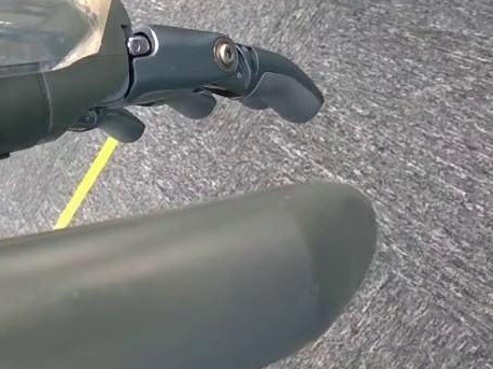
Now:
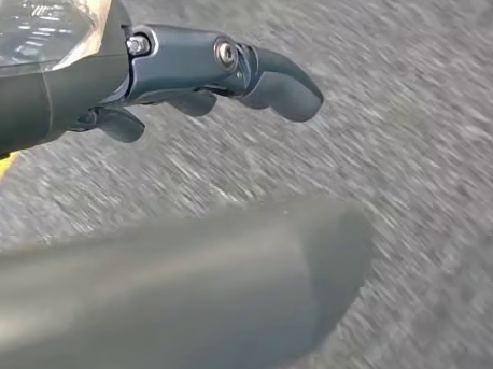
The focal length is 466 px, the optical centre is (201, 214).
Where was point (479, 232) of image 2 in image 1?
out of view
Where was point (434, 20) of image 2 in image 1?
out of view
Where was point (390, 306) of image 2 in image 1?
out of view
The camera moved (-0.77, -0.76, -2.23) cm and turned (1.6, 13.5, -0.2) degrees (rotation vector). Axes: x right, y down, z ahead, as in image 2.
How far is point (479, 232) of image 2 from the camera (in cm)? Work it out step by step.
In image 1: out of view, so can't triangulate
Estimated depth: about 49.5 cm
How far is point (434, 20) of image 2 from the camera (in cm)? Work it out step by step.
In image 1: out of view, so can't triangulate
Estimated depth: about 58.9 cm
